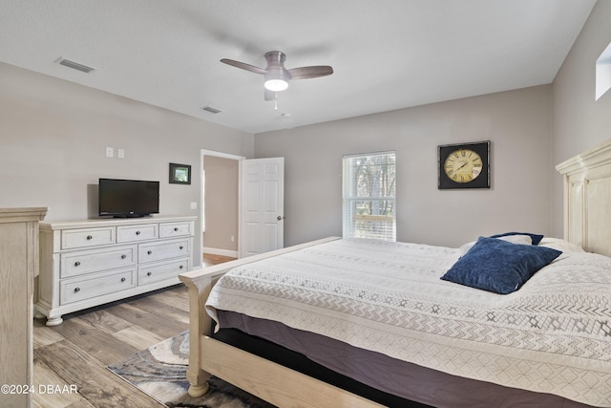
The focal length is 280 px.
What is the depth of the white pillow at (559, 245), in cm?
171.2
